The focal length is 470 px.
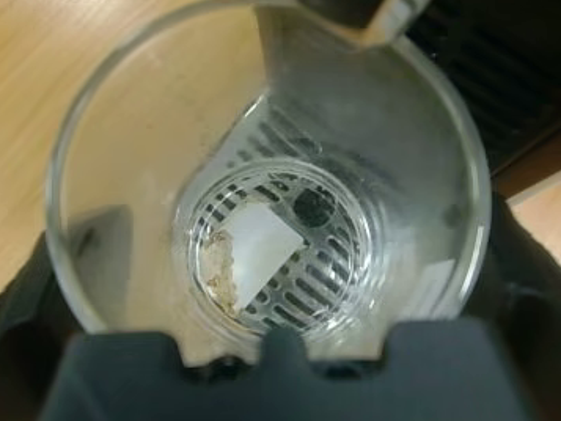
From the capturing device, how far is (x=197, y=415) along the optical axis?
4.8 cm

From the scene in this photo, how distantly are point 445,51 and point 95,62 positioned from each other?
16.2 cm

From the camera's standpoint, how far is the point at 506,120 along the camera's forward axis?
0.094 meters

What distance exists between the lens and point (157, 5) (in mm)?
210

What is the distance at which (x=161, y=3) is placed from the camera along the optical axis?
210 mm

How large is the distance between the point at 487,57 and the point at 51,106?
6.95 inches

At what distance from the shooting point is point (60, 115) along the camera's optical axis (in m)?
0.197

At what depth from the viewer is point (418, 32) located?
0.091 metres

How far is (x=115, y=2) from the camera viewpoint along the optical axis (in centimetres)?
21.0

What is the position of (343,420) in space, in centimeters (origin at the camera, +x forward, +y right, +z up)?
(4.7, 0.7, -2.2)

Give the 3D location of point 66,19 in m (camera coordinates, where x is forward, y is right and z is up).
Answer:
(0.208, -0.094, 0.084)

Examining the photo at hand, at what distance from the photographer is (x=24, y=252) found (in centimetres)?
18.2

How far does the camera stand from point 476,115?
3.84 inches

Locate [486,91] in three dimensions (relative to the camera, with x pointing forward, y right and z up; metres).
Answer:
(0.092, 0.039, 0.023)
